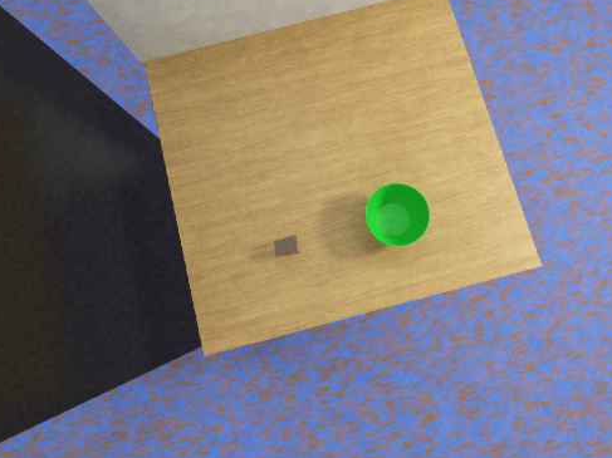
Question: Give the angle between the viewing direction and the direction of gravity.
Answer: 9 deg

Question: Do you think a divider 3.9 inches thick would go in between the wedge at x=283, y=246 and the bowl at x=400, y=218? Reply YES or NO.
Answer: YES

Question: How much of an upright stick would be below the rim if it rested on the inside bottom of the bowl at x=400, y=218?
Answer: 3.3 inches

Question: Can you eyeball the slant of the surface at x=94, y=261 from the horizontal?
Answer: 90 deg

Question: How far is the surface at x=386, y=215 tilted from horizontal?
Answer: 1 deg

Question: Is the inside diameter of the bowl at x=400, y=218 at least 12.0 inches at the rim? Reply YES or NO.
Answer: NO

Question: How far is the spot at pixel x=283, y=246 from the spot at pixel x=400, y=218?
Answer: 13.8 inches

